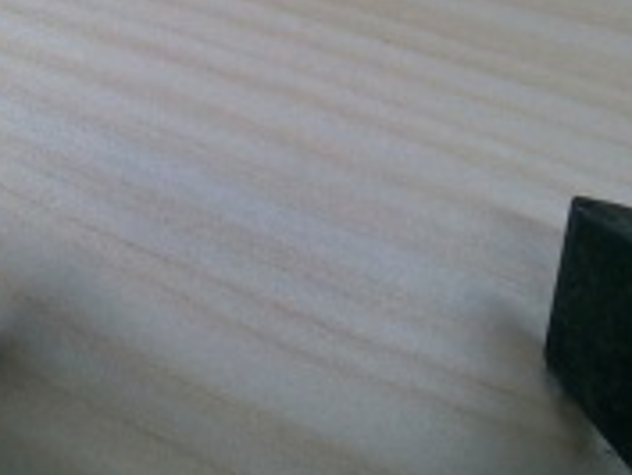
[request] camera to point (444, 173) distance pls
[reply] Maybe 12.1cm.
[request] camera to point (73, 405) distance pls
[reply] Maybe 9.7cm.
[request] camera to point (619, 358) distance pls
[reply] Maybe 8.3cm.
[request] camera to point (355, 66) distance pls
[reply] Maybe 12.7cm.
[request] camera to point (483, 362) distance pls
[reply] Maybe 10.8cm.
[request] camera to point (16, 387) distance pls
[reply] Maybe 9.7cm.
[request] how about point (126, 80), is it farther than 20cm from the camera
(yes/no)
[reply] no
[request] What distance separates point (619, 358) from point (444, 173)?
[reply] About 4.5cm, straight-line.
